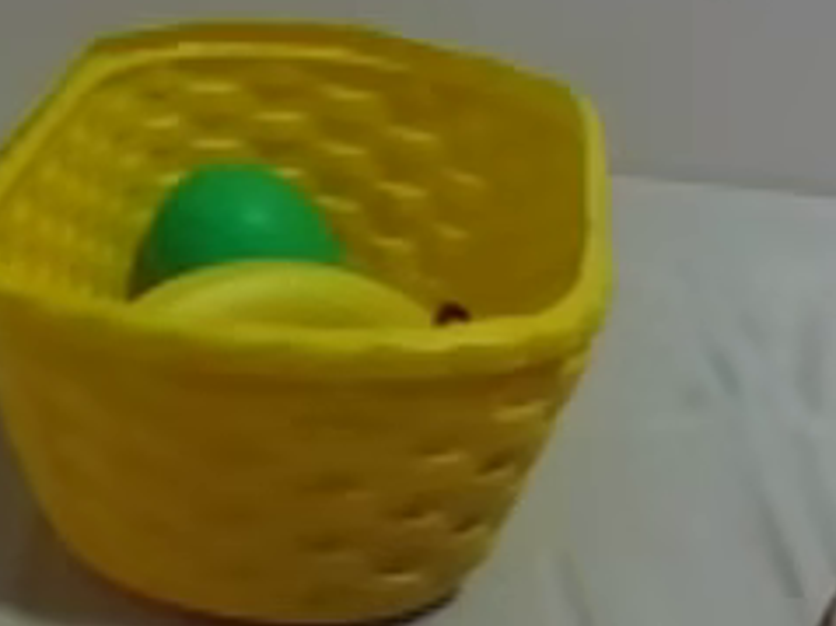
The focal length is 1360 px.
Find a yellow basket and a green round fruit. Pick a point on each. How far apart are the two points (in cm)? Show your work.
Yellow basket: at (271, 466), depth ~ 34.0 cm
Green round fruit: at (239, 215), depth ~ 47.7 cm
Difference across the image ~ 9.2 cm
Depth difference = 47.7 - 34.0 = 13.7 cm
Distance = sqrt(difference across the image**2 + depth difference**2) = sqrt(9.2**2 + 13.7**2) = 16.5 cm
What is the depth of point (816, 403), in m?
0.493
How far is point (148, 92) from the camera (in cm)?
49.9
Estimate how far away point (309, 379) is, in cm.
31.8
